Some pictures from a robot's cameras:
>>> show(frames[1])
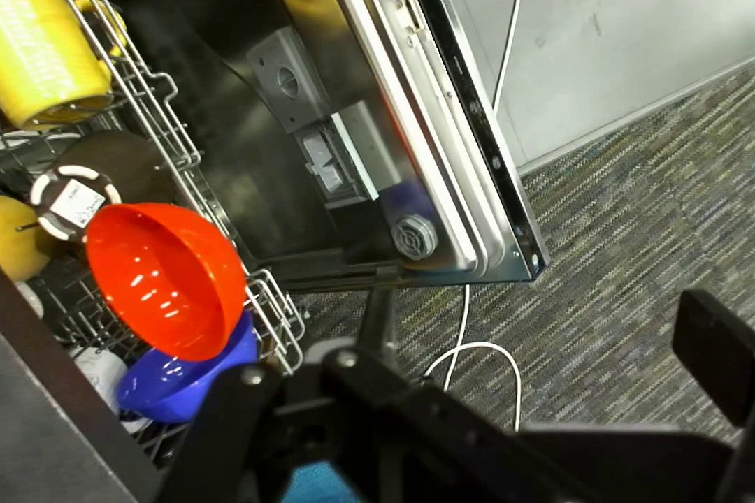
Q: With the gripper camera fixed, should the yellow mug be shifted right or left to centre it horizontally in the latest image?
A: right
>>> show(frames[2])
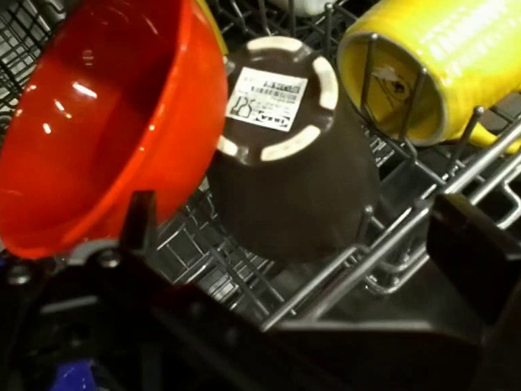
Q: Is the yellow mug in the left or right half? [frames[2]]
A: right
